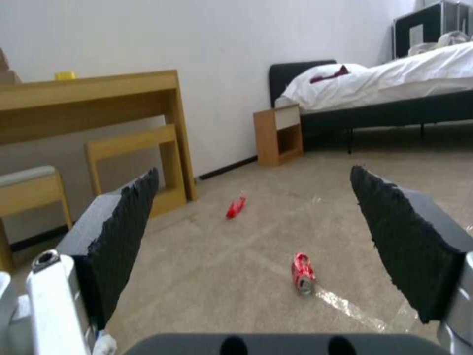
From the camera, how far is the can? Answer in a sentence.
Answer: The range from the camera to the can is 78.6 centimetres.
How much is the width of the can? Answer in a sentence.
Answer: The real-world width of the can is close to 7.1 centimetres.
